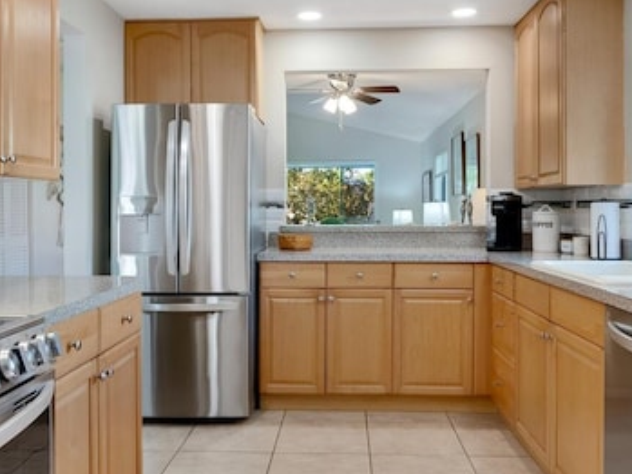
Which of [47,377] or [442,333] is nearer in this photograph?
[47,377]

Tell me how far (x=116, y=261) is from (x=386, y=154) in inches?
292

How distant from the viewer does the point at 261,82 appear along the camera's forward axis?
3983 millimetres

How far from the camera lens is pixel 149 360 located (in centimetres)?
351

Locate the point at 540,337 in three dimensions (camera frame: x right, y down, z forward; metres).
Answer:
(0.95, 0.42, 2.76)

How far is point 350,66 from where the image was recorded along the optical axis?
13.6ft

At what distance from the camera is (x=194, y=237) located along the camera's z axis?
343 cm

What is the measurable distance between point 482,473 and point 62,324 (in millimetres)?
1966

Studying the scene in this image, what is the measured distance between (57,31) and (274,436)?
2165 millimetres

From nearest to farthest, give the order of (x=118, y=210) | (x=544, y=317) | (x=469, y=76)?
(x=544, y=317)
(x=118, y=210)
(x=469, y=76)

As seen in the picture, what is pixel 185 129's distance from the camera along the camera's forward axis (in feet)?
11.1

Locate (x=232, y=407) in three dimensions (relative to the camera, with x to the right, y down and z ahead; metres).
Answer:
(-0.44, 0.90, 3.50)

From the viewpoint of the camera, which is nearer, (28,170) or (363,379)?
(28,170)

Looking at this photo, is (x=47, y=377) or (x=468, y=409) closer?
(x=47, y=377)

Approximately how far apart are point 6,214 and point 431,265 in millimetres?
2170

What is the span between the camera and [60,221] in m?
3.35

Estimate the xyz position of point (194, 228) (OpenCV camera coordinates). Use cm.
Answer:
(-64, -5, 342)

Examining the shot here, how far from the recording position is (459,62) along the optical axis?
13.4 feet

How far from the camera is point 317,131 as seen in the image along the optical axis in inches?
401

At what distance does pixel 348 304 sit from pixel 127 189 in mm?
1370

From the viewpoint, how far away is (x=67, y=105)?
11.0 feet

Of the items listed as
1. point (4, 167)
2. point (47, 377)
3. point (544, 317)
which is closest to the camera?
point (47, 377)

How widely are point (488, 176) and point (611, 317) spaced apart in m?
2.25
